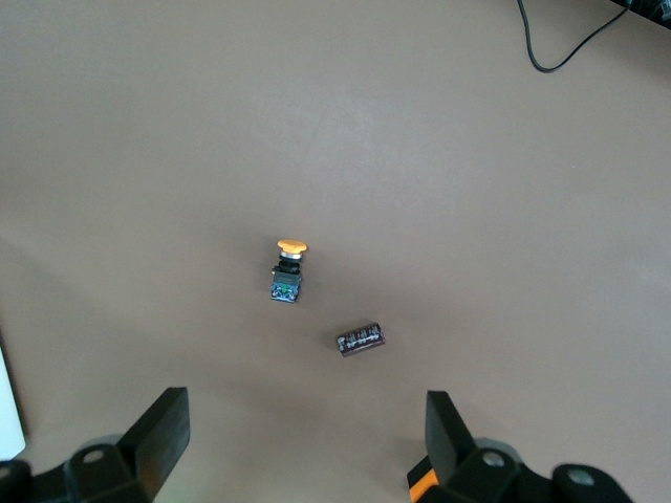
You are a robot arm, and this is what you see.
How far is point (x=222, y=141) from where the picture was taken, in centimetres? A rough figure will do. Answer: 54 cm.
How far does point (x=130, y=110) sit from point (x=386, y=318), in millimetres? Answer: 446 mm.
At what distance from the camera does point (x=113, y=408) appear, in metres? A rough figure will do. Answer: 0.60 m.
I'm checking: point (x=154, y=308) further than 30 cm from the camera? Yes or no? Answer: Yes.
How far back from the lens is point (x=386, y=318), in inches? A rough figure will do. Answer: 22 in.
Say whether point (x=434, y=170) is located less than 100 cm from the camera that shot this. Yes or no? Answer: Yes.
